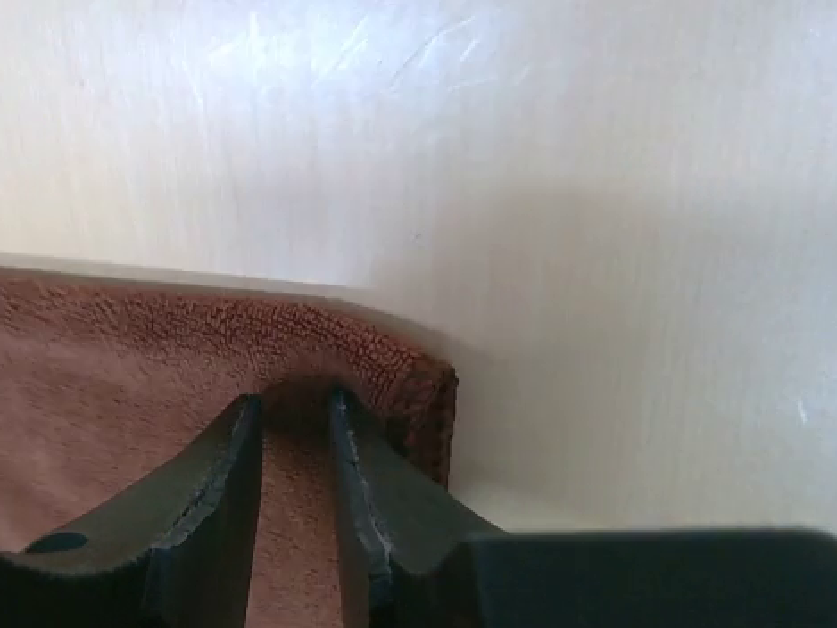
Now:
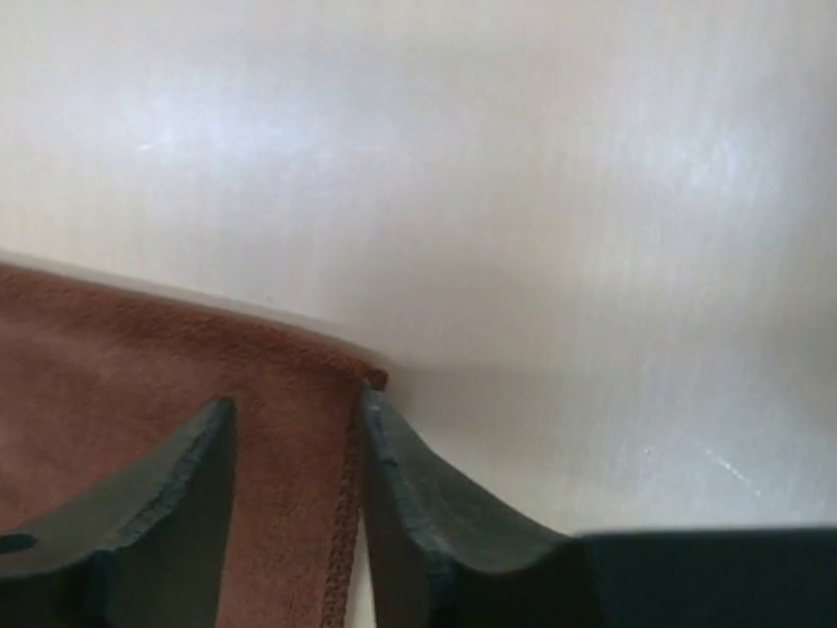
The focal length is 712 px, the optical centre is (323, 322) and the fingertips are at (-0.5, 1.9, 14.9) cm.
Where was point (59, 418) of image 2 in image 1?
[95, 435]
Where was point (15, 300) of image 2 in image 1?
[15, 311]
